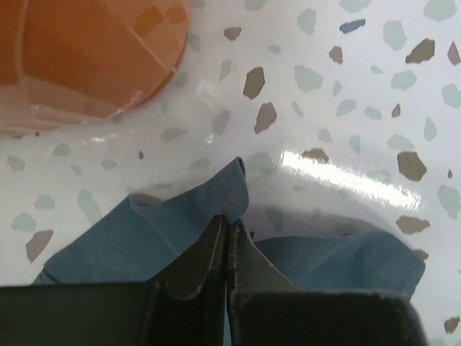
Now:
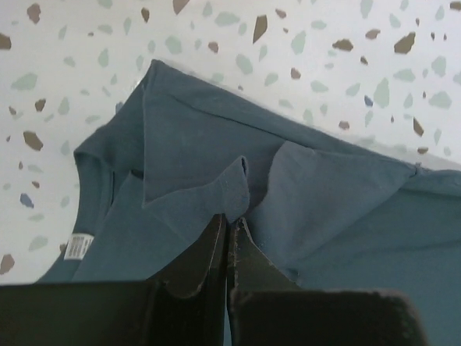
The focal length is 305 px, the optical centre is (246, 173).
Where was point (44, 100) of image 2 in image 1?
out of view
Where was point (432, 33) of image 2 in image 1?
hidden
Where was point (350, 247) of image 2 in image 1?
out of view
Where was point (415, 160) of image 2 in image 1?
out of view
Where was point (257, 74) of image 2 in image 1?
hidden
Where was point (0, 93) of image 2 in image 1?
out of view
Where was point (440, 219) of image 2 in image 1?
out of view
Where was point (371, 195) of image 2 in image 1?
out of view
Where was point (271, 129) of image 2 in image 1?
out of view
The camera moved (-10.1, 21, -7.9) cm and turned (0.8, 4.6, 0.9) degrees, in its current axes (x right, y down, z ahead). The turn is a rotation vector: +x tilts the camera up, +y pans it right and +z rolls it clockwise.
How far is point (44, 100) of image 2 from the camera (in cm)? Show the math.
In image 1: out of view, so can't triangulate
Depth ≈ 27.4 cm
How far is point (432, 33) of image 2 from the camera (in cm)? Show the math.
In image 1: hidden, so can't triangulate
Depth ≈ 28.1 cm
